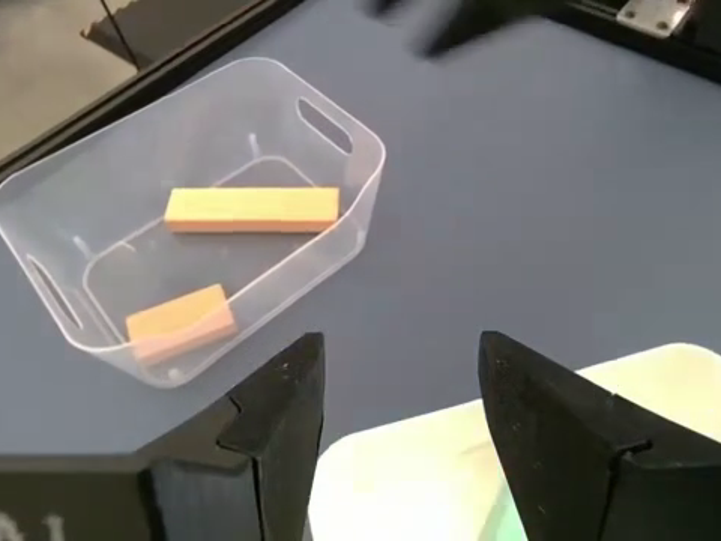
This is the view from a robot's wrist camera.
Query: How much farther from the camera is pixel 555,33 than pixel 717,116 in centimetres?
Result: approximately 6.3 cm
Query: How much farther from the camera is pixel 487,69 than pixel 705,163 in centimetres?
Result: approximately 6.2 cm
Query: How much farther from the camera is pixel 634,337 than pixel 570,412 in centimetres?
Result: approximately 24.0 cm
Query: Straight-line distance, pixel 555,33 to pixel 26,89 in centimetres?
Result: approximately 204.6 cm
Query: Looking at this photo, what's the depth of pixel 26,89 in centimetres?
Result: approximately 183.1 cm
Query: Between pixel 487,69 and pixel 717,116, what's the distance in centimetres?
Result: approximately 19.8 cm
